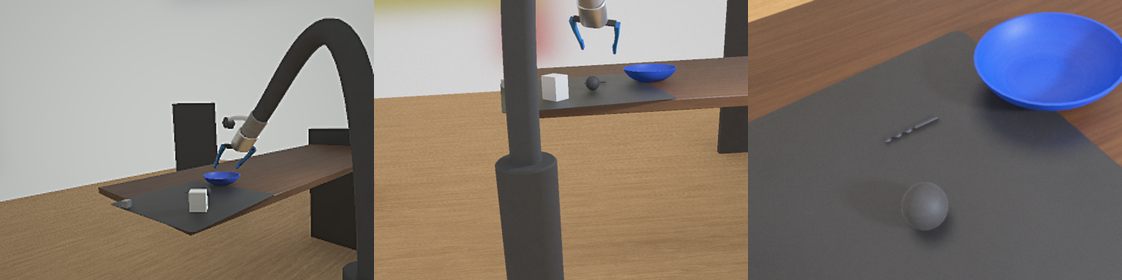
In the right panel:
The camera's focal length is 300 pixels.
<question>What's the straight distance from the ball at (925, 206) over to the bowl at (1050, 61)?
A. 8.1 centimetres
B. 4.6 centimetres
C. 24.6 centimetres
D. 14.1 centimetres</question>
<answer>C</answer>
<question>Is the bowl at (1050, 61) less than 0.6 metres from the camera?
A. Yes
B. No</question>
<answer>A</answer>
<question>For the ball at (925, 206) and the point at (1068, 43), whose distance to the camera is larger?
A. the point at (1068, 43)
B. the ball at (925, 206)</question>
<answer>A</answer>
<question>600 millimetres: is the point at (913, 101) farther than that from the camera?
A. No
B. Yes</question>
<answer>A</answer>
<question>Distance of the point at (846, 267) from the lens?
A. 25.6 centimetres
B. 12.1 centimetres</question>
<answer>A</answer>
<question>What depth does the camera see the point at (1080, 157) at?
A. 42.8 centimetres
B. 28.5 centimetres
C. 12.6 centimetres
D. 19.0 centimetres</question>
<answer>B</answer>
